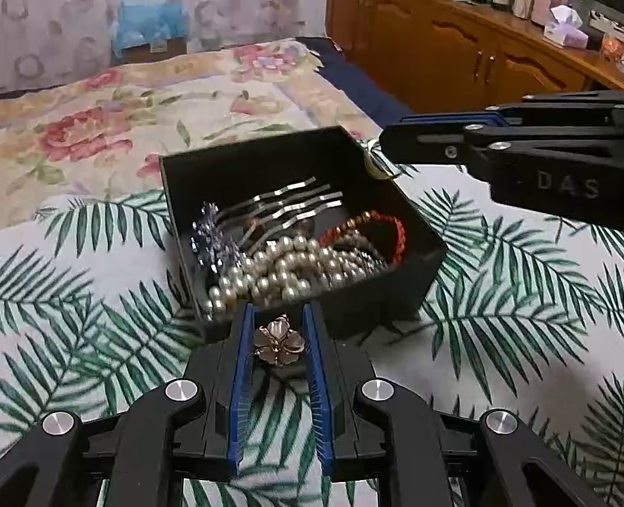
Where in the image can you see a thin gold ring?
(379, 168)

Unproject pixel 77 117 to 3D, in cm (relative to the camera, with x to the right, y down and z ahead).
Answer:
(-63.9, -36.1, 92.5)

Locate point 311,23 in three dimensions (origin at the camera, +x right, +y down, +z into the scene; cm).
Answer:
(1.4, -127.3, 198.9)

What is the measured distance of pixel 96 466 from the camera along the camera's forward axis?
64mm

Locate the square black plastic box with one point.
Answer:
[418, 255]

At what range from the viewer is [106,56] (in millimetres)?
1604

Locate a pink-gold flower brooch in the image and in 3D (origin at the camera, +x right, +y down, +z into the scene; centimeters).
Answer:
(278, 342), at (-1.1, 2.9, 12.8)

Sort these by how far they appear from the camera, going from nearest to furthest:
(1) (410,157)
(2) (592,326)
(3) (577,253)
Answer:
1. (1) (410,157)
2. (2) (592,326)
3. (3) (577,253)

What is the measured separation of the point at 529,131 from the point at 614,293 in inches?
9.25

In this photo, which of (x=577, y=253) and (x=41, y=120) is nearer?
(x=577, y=253)

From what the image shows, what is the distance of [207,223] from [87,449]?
0.610 feet

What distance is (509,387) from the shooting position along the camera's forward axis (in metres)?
0.207

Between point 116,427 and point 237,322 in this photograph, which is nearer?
point 116,427

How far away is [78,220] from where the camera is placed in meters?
0.266

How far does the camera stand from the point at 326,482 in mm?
169

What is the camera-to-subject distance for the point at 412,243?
0.225m

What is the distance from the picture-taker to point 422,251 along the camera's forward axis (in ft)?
0.717

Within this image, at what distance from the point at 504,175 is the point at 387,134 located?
8.1 cm

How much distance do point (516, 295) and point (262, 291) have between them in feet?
0.574

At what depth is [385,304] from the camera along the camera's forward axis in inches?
8.29
